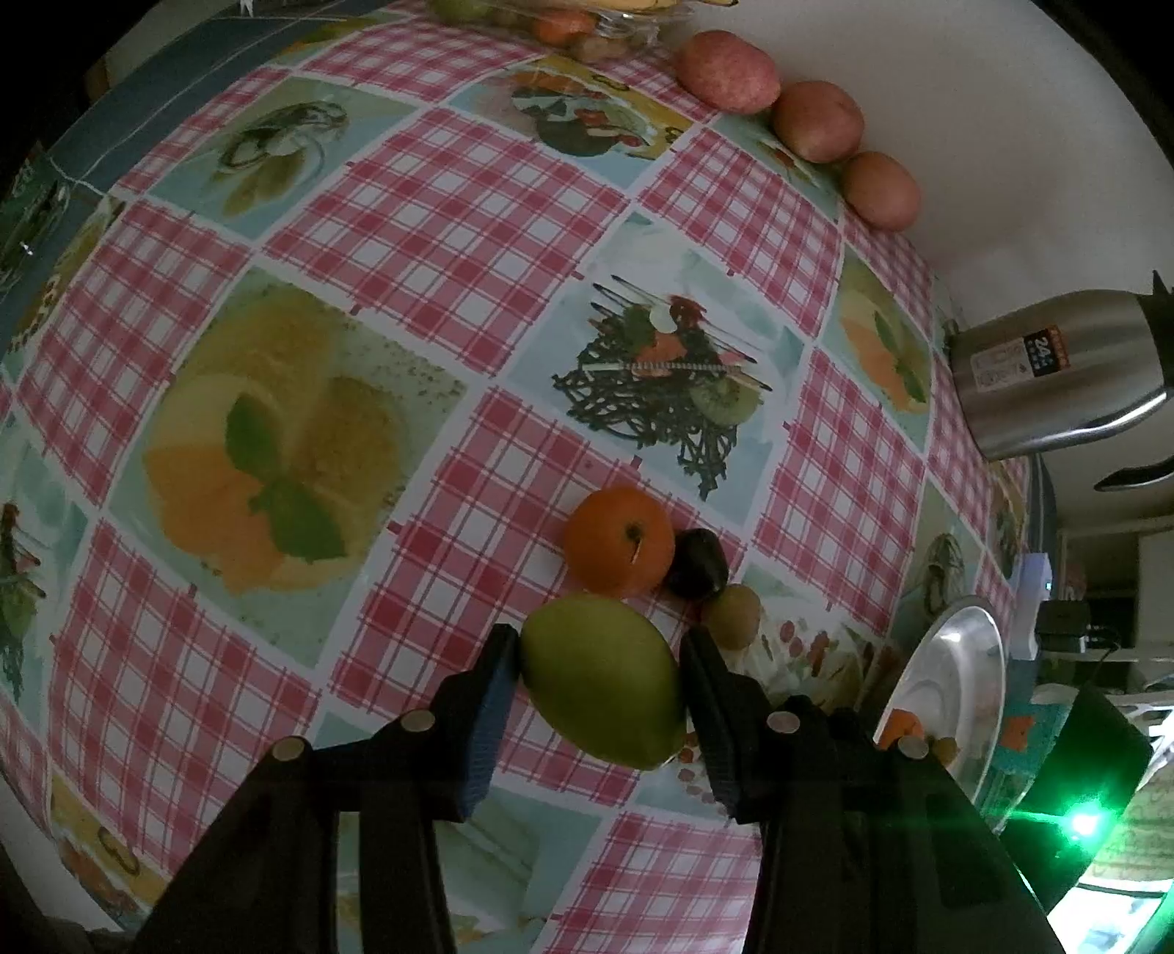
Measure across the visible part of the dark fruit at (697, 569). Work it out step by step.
Physical size ≈ 2.6 cm
Edges: (690, 600), (708, 530)
Size in the image = √((708 - 690)² + (600 - 530)²) = 72 px
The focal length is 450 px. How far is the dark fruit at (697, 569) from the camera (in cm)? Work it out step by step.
Depth = focal length × physical size / size in the image = 450 × 2.6 / 72 = 16.2 cm
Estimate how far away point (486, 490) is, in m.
0.151
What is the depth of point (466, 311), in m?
0.153
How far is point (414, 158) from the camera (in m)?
0.148
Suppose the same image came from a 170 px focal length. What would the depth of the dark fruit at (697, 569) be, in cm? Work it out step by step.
Depth = focal length × physical size / size in the image = 170 × 2.6 / 72 = 6.1 cm
